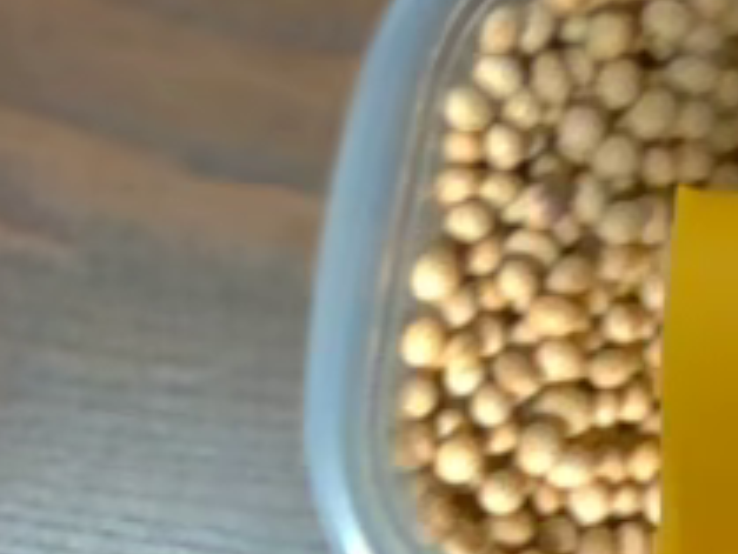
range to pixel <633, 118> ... 16 cm.
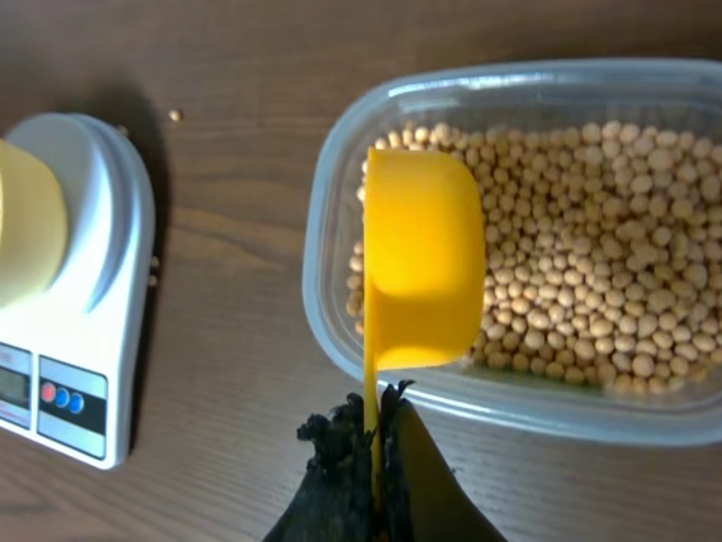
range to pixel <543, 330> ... 18 cm.
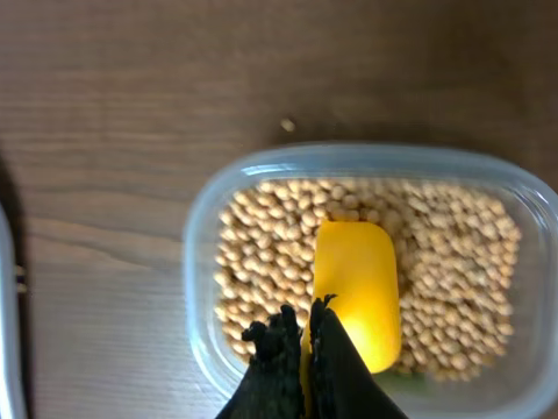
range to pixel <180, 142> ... 24 cm.
